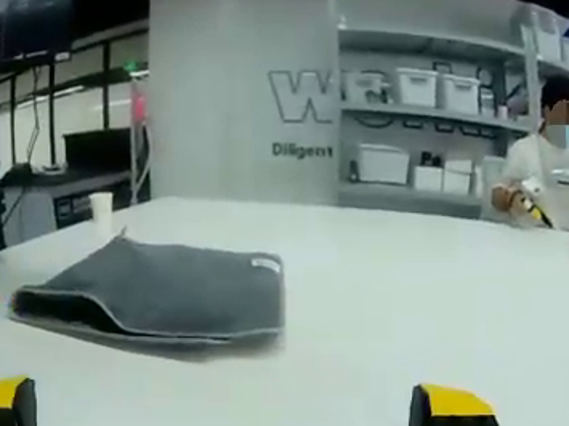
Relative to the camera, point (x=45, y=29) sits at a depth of 1.6 ft.
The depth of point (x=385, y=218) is 3.6 ft.
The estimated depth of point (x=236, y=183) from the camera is 9.9 ft.
